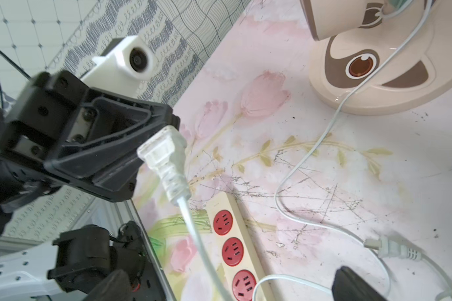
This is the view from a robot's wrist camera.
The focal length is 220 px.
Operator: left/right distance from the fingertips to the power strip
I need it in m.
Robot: right: 0.019 metres
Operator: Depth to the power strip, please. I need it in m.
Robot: 0.308 metres
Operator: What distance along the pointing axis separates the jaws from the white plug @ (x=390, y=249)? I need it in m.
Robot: 0.112 metres
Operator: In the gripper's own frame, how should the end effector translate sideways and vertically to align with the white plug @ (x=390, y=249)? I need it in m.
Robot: right: 0.177 metres / down: 0.108 metres
